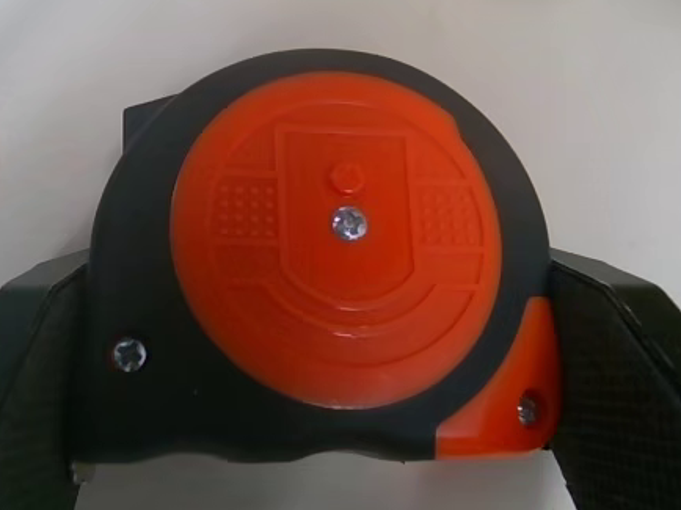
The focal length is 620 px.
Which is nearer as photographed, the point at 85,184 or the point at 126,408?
the point at 126,408

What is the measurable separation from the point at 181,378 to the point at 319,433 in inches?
0.68

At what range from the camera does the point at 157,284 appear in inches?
2.95

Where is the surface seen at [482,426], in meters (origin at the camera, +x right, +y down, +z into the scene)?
(0.017, 0.021, 0.081)

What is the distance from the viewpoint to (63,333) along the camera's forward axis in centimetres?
7.1

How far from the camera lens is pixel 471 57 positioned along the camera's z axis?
134mm

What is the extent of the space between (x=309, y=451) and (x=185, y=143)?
4.1cm

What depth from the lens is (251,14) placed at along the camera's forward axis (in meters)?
0.126

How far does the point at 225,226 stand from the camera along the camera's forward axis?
0.076m

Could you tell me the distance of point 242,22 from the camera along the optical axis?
12.5 cm

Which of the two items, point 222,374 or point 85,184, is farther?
point 85,184

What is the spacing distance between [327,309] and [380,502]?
4.0 cm

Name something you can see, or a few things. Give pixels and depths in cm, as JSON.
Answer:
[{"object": "orange-and-black tape measure", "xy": [325, 280], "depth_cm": 7.6}]

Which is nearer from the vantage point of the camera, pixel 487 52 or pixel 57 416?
pixel 57 416

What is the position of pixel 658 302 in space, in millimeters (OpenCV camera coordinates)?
(37, 5, 77)

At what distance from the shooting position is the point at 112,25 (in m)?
0.117

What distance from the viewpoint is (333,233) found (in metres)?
0.078

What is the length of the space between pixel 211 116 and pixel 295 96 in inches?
0.46
